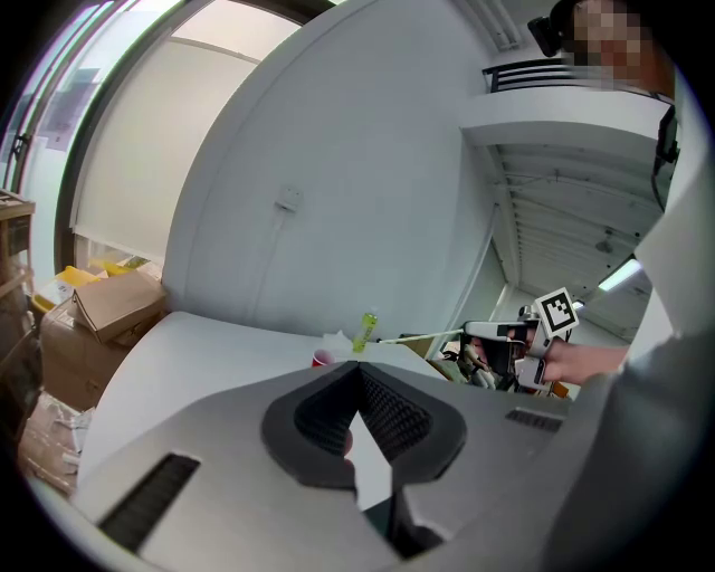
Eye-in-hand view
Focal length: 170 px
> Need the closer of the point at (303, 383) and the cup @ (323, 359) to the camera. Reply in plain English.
That would be the point at (303, 383).
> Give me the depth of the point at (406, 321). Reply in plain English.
The camera is 1.255 meters from the point at (406, 321).
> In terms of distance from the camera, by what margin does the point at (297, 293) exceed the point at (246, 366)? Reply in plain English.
Depth difference is 0.317 meters.
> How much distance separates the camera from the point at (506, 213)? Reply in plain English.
I'd estimate 1.711 meters.
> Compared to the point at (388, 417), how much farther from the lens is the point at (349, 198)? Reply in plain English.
0.602 meters behind.
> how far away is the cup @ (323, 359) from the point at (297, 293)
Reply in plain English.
0.329 meters
